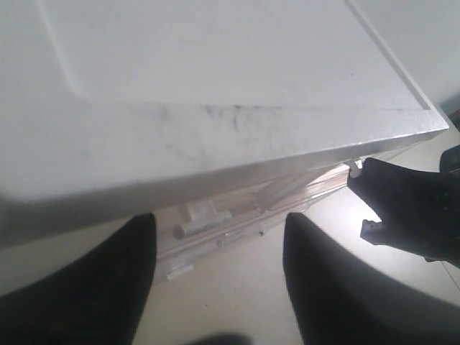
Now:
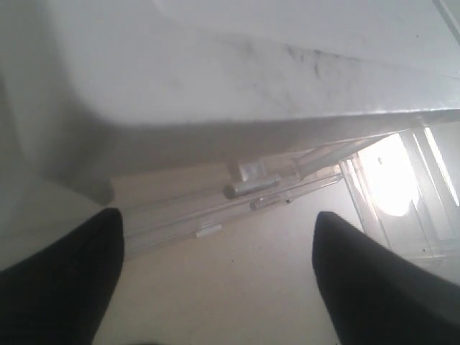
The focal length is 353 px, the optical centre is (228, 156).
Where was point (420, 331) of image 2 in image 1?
on the gripper
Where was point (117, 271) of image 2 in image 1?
on the gripper
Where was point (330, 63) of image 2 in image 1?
[250, 115]
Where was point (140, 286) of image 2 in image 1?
hidden
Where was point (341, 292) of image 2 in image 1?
on the gripper
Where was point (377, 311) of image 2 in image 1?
on the gripper
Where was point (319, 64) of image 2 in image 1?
[238, 117]
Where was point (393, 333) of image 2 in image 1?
on the gripper
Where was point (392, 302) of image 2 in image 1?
on the gripper
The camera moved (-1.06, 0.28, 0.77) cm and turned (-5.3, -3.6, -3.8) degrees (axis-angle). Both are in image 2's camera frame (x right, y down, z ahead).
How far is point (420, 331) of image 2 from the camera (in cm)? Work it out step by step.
Same point in image 1: it moves with the camera, so can't triangulate
Depth ≈ 6.4 cm
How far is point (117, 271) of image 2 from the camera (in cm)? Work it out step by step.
Same point in image 1: it moves with the camera, so can't triangulate
Depth ≈ 11.1 cm
